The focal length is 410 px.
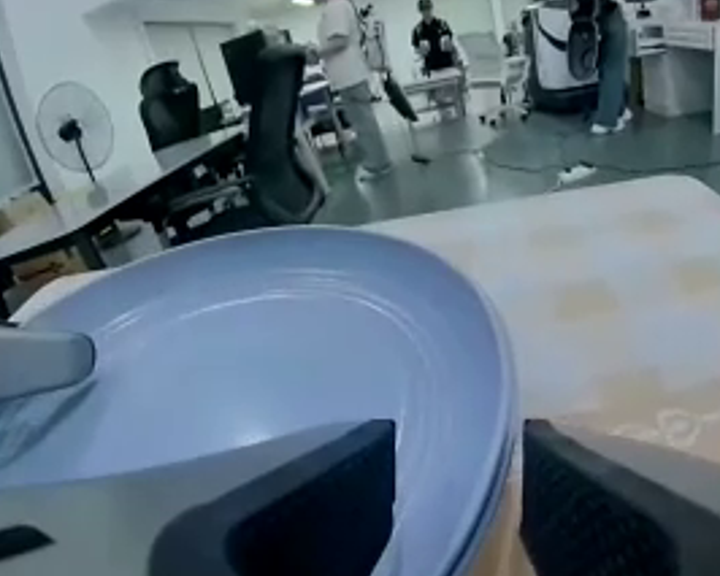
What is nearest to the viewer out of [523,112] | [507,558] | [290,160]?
[507,558]

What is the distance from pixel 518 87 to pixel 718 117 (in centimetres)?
204.7

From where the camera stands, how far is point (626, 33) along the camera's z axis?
2.024 m

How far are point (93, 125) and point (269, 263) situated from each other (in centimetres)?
393.9

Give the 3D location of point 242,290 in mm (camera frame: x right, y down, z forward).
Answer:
(-54, 2, 191)

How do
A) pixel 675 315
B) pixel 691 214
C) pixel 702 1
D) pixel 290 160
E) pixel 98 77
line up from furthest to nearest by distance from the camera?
pixel 98 77 → pixel 702 1 → pixel 290 160 → pixel 691 214 → pixel 675 315

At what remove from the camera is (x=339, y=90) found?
260.0 cm

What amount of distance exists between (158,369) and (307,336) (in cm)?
7.2

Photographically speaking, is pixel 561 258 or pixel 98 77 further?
pixel 98 77

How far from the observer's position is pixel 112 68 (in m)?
4.368

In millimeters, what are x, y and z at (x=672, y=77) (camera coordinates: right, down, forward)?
(2227, -1517, 2157)

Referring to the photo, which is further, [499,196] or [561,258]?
[499,196]

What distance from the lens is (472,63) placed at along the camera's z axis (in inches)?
128.29

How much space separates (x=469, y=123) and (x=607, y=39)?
167.7 centimetres

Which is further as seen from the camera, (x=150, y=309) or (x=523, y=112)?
(x=523, y=112)

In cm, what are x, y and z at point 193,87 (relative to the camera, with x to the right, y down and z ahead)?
(-99.0, -109.4, 217.3)

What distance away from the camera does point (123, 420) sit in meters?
0.178

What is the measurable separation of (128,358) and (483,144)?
125.25 inches

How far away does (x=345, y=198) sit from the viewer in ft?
9.126

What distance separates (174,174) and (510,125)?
9.539ft

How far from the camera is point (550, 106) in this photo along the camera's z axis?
3158mm

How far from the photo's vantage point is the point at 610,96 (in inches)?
89.33

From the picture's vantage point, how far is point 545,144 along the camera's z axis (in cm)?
257.5
